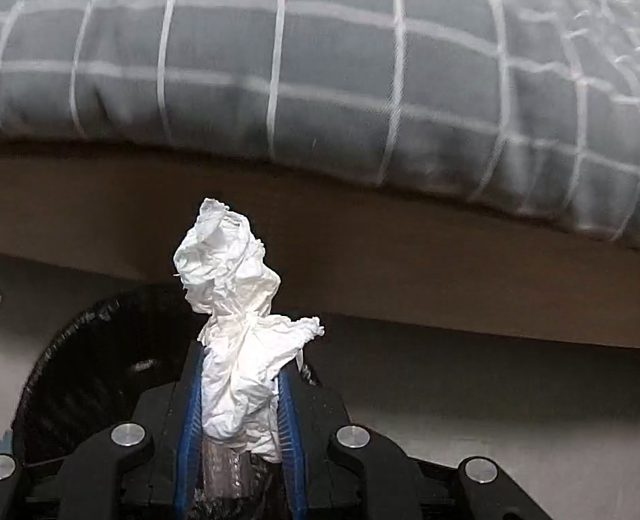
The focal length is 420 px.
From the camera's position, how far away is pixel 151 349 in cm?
40.0

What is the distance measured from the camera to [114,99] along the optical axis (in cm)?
16.1

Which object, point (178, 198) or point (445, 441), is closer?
point (178, 198)

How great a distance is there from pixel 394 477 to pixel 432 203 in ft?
0.585

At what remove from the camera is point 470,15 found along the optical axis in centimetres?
15.7

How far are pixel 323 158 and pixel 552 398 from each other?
610mm

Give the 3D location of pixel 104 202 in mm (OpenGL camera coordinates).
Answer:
(-145, 40, -257)

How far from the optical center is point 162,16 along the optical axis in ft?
0.496

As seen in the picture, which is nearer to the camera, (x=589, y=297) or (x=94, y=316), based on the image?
(x=589, y=297)

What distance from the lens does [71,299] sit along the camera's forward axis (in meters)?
0.594

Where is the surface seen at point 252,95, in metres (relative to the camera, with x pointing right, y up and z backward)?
(-0.026, 0.066, -0.160)

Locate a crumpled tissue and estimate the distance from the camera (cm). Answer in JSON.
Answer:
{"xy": [240, 340], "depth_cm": 11.3}

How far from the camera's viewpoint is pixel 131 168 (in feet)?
0.733

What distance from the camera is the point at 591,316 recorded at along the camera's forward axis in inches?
12.63

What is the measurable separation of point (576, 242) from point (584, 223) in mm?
58

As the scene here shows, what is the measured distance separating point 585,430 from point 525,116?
0.631m

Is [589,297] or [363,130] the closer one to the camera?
[363,130]

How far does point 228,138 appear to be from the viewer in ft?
0.571
